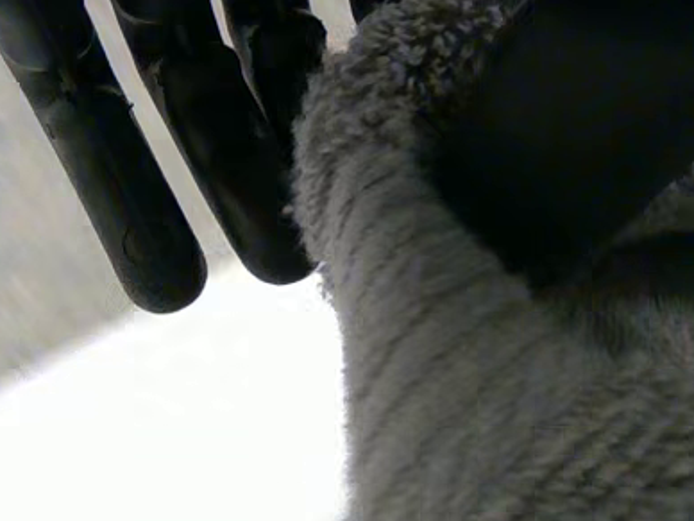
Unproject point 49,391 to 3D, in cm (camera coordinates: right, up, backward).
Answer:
(-23.9, -10.5, -56.4)

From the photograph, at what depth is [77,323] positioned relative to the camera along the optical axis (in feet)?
2.036

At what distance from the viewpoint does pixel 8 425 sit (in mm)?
534

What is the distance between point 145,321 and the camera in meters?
0.616

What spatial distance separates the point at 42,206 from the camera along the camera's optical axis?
59.5cm

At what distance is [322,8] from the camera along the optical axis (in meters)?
0.613

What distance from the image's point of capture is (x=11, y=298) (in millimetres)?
604

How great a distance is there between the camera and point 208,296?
1.973 ft

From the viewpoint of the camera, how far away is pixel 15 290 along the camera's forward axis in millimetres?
604

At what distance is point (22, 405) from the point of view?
560mm
